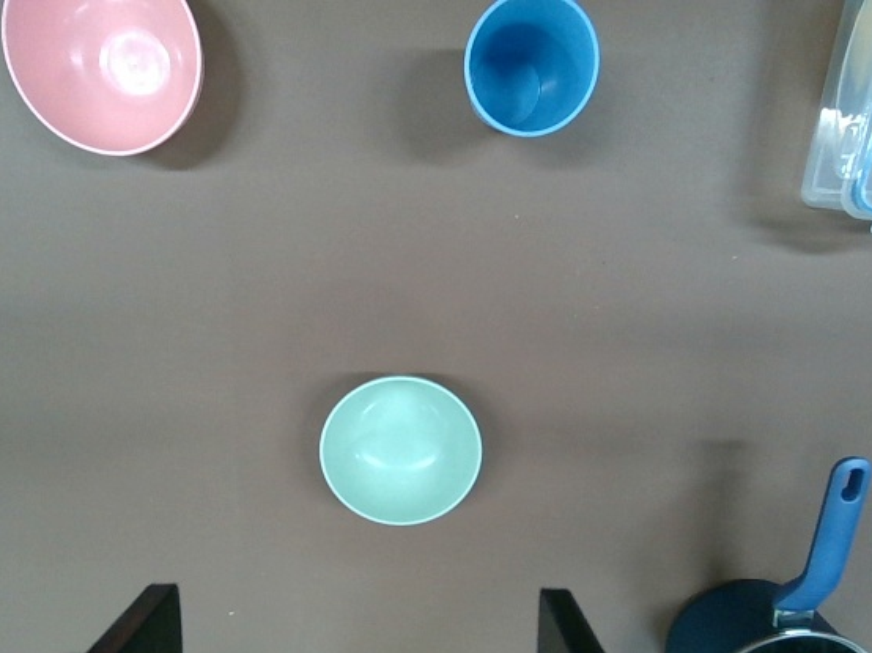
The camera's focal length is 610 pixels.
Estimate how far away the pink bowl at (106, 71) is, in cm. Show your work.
Physical span ≈ 13.3 cm
Edges: (13, 77), (202, 77)
Span in the image = 202 − 13 = 189 px
Depth = focal length × physical span / span in the image = 610 × 13.3 / 189 = 42.9 cm
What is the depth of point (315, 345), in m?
0.54
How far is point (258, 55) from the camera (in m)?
0.47
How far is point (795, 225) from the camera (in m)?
0.51
